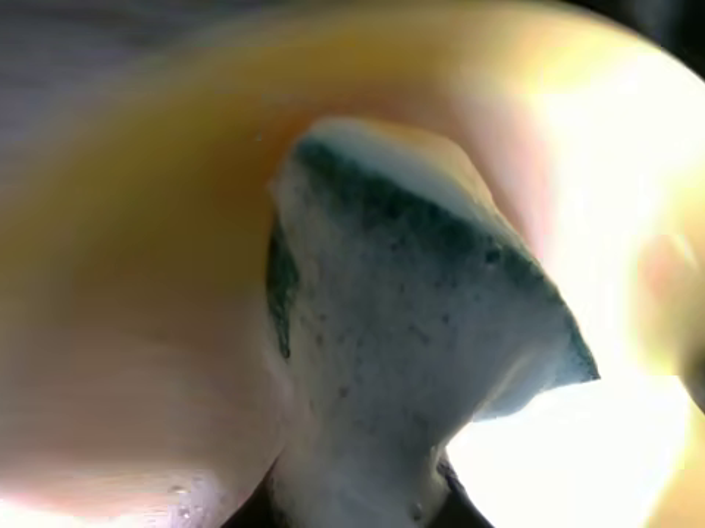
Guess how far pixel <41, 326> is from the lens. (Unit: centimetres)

8.5 cm.

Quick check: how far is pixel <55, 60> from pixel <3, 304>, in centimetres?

4.1 cm.

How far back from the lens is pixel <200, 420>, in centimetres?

10.0 cm.

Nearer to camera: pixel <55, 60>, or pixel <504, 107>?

Pixel <55, 60>.

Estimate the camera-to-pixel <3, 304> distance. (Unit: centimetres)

8.0 cm.

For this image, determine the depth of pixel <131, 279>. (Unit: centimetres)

8.5 cm.

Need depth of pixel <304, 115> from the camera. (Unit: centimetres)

8.4 cm.

